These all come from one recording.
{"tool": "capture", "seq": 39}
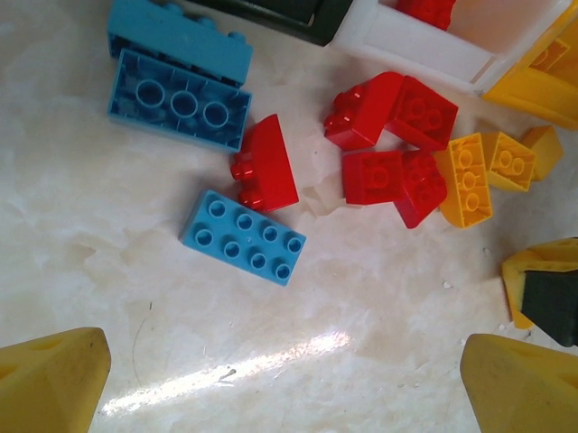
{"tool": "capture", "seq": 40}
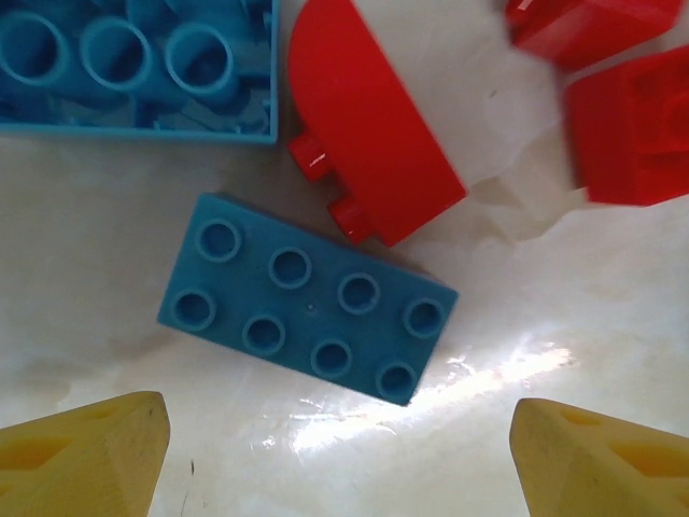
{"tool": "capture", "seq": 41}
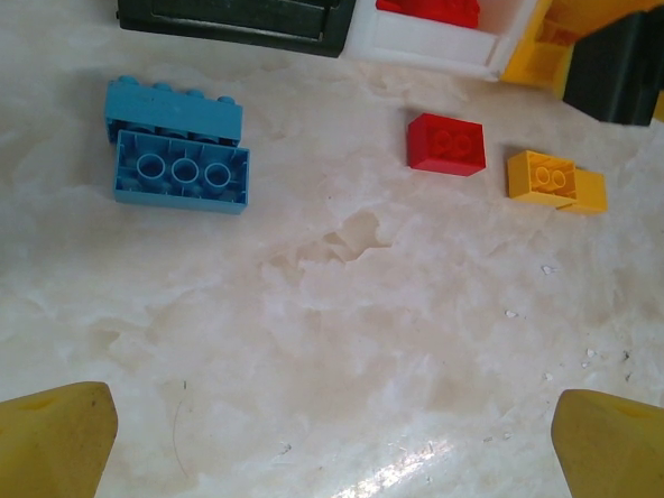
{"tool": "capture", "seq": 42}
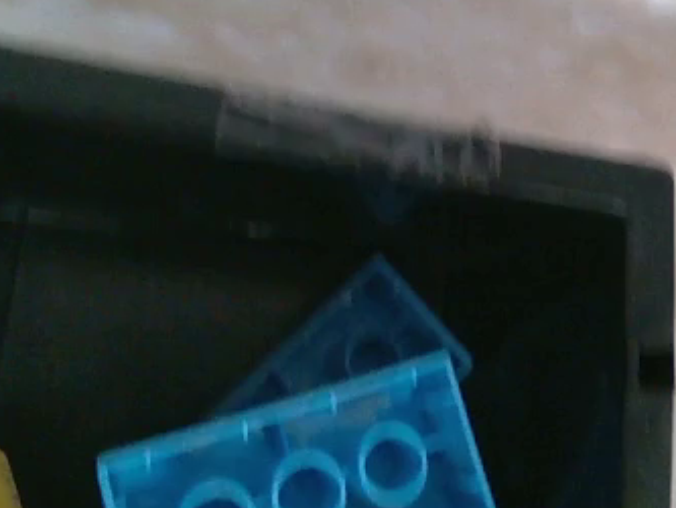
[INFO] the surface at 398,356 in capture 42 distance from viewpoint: 17.3 centimetres
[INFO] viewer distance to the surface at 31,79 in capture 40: 8.1 centimetres
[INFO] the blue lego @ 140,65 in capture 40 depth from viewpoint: 8.8 centimetres
